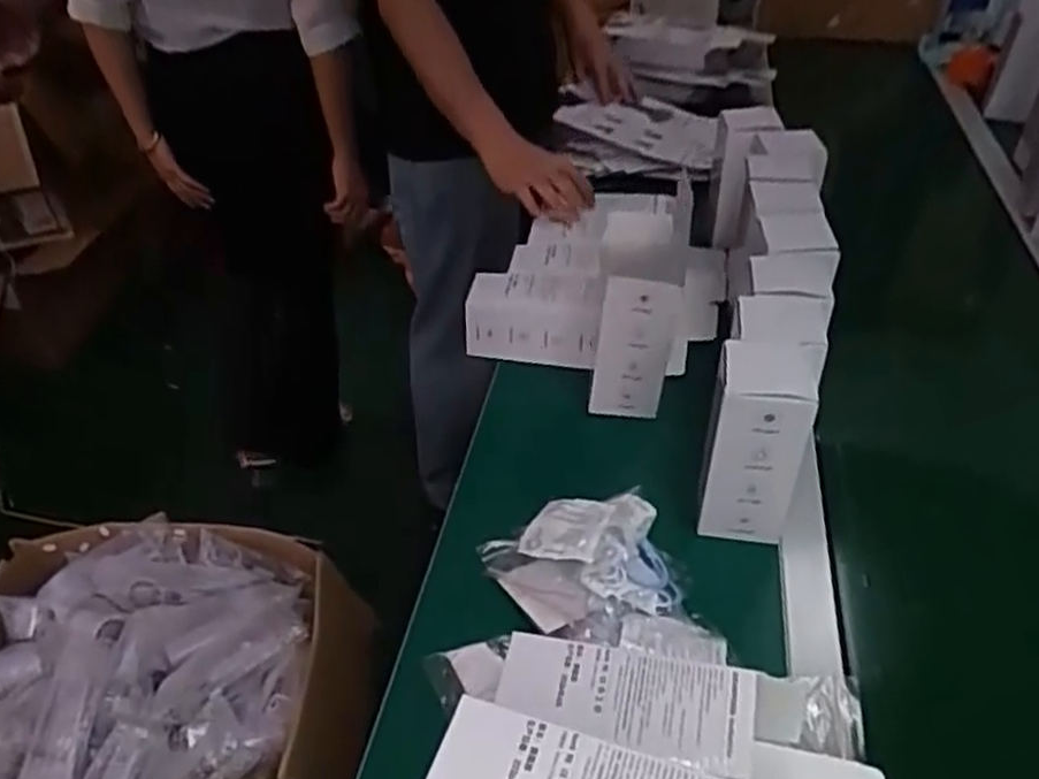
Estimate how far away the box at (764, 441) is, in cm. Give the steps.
Endpoints: (776, 343), (742, 540)
True size ≈ 17.2 cm
Size in pixels = sqrt((776 - 742)^2 + (540 - 343)^2) = 200 px
Focal length ≈ 840 px
Distance = focal length * true size / size in pixels = 840 * 17.2 / 200 = 72.2 cm
